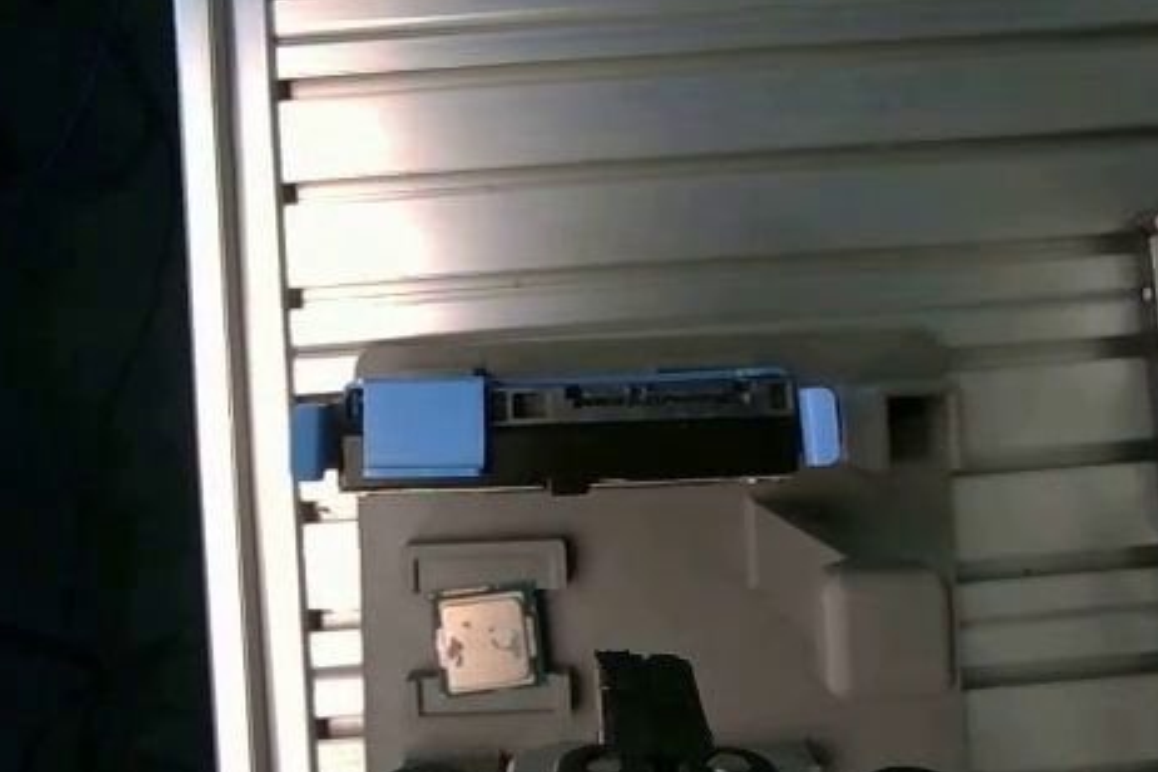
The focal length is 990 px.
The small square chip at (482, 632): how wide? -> roughly 1.4 in
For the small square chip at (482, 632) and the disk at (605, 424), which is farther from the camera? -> Looks like the small square chip.
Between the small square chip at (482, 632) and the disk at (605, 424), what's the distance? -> I'd say 6.4 in.
